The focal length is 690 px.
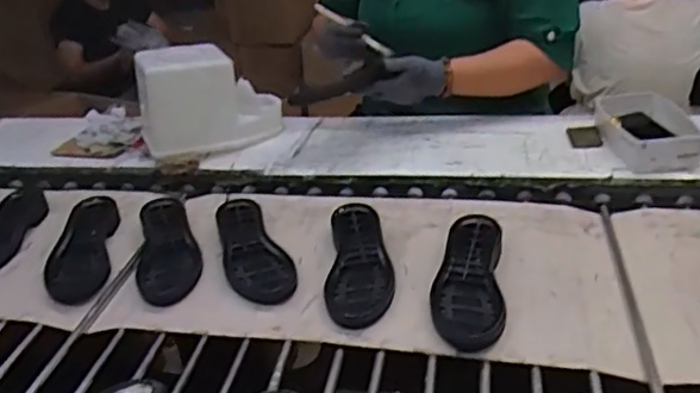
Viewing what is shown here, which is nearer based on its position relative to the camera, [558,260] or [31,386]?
[31,386]

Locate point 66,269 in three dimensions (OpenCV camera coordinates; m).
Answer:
(-0.414, 0.107, 1.007)

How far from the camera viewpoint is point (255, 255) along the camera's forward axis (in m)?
0.986

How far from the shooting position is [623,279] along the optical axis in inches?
35.19

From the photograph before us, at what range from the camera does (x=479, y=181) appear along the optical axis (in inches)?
44.43

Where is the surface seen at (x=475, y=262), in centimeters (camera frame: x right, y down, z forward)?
(16.5, 8.7, 90.9)

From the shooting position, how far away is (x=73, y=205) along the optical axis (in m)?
1.175

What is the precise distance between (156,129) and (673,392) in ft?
2.985

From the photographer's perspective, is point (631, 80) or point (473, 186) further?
point (631, 80)

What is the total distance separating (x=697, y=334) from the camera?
0.791 metres

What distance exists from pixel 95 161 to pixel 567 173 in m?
0.866

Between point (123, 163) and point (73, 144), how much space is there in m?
0.143

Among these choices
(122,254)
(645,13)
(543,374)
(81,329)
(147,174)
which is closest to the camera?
(543,374)

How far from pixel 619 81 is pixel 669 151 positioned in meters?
1.111

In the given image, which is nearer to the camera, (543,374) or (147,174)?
(543,374)

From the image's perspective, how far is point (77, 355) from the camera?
2.845ft

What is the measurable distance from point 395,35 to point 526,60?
0.265 metres

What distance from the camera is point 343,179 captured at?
1.167 meters

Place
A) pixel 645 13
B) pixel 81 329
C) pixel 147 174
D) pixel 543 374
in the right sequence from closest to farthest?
pixel 543 374
pixel 81 329
pixel 147 174
pixel 645 13

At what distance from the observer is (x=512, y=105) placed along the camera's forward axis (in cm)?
140.0

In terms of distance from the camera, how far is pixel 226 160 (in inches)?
49.54

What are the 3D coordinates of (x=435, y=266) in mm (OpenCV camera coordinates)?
(115, 94, 932)

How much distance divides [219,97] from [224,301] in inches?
18.55
